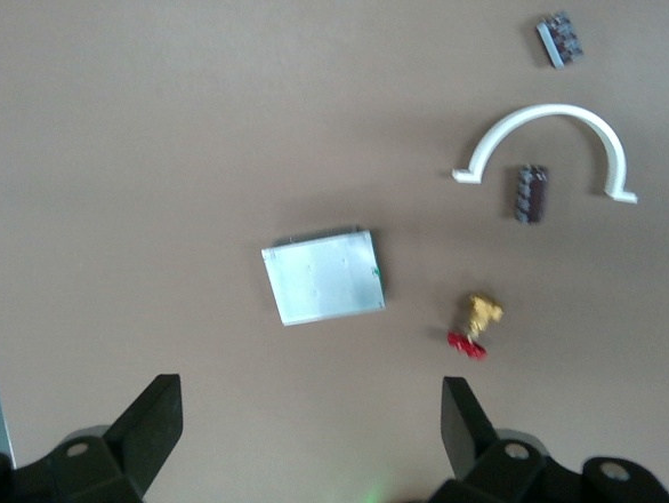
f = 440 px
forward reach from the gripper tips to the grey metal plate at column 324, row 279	36.2cm.
